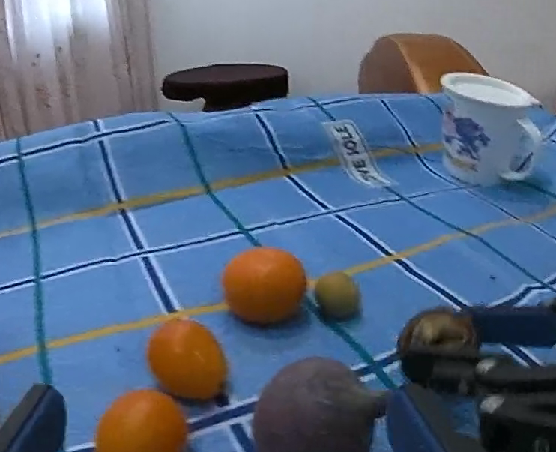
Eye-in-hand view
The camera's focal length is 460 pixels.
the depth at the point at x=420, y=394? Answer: 0.102 meters.
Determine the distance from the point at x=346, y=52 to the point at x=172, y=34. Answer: 0.975 meters.
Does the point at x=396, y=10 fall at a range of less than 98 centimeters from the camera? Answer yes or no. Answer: No.
